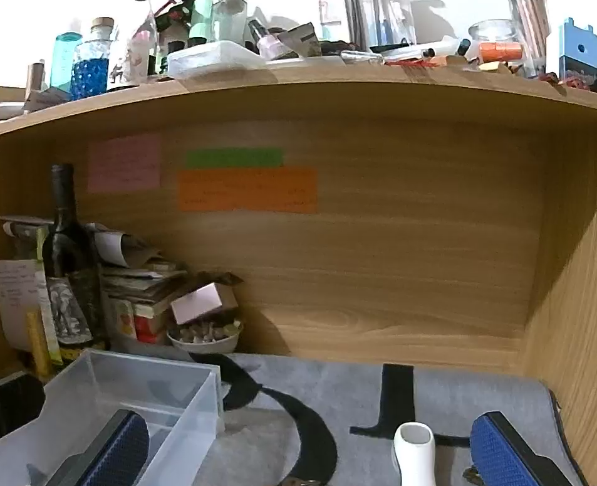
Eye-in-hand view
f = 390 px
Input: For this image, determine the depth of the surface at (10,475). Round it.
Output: ~22 centimeters.
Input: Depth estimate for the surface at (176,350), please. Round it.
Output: ~48 centimeters.
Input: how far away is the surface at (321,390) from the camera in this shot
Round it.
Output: ~44 centimeters.
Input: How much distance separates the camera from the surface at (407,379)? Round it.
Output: ~46 centimeters.
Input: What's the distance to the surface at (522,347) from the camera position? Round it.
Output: ~49 centimeters.
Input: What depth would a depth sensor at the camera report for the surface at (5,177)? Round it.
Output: ~48 centimeters.
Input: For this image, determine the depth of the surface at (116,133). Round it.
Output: ~55 centimeters.
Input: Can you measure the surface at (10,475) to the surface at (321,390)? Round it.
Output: ~36 centimeters.
